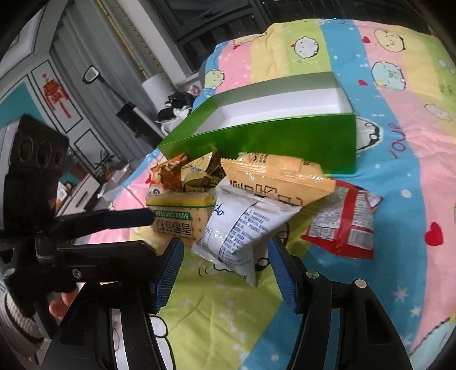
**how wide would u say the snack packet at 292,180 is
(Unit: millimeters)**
Around 30 mm.

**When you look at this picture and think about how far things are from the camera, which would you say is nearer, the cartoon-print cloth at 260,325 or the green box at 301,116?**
The cartoon-print cloth.

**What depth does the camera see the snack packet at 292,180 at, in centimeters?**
Around 10.7 cm.

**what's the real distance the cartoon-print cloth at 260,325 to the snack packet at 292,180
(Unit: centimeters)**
Around 10.7 cm.

